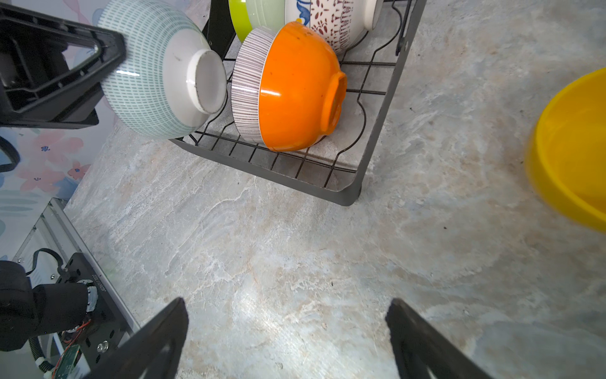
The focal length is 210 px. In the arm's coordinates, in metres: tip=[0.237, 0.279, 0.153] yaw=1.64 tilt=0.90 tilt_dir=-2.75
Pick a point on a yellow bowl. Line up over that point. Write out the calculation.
Yellow bowl: pixel (238, 13)
Where the gripper would land: (341, 294)
Gap right in the image: about -0.086 m
Gap up in the image: about 0.300 m
Image right, in the arm's axes = (cos(yaw), sin(yaw)) = (cos(1.64), sin(1.64)) = (-0.069, 0.998)
Image up, in the arm's axes = (-sin(yaw), cos(yaw)) = (-0.998, -0.069)
Move = gap right * image right + gap up * image up = -0.086 * (-0.069, 0.998) + 0.300 * (-0.998, -0.069) = (-0.293, -0.107) m
Goal = tip + move = (0.237, 0.279) + (-0.293, -0.107) = (-0.056, 0.172) m
Length of the move = sqrt((-0.293)^2 + (-0.107)^2) = 0.312 m
Lined up to begin with (within 0.02 m)? 0.312 >= 0.02, so no
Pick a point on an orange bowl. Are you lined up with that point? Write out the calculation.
Orange bowl: pixel (304, 81)
Where the gripper would land: (341, 294)
Gap right in the image: about -0.004 m
Gap up in the image: about 0.166 m
Image right, in the arm's axes = (cos(yaw), sin(yaw)) = (cos(1.64), sin(1.64)) = (-0.069, 0.998)
Image up, in the arm's axes = (-sin(yaw), cos(yaw)) = (-0.998, -0.069)
Move = gap right * image right + gap up * image up = -0.004 * (-0.069, 0.998) + 0.166 * (-0.998, -0.069) = (-0.165, -0.015) m
Goal = tip + move = (0.237, 0.279) + (-0.165, -0.015) = (0.072, 0.264) m
Length of the move = sqrt((-0.165)^2 + (-0.015)^2) = 0.166 m
Lined up (within 0.02 m)? 0.166 >= 0.02, so no
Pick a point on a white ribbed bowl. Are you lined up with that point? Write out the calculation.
White ribbed bowl: pixel (255, 46)
Where the gripper would land: (341, 294)
Gap right in the image: about -0.043 m
Gap up in the image: about 0.199 m
Image right, in the arm's axes = (cos(yaw), sin(yaw)) = (cos(1.64), sin(1.64)) = (-0.069, 0.998)
Image up, in the arm's axes = (-sin(yaw), cos(yaw)) = (-0.998, -0.069)
Move = gap right * image right + gap up * image up = -0.043 * (-0.069, 0.998) + 0.199 * (-0.998, -0.069) = (-0.196, -0.057) m
Goal = tip + move = (0.237, 0.279) + (-0.196, -0.057) = (0.041, 0.222) m
Length of the move = sqrt((-0.196)^2 + (-0.057)^2) = 0.204 m
Lined up (within 0.02 m)? 0.204 >= 0.02, so no
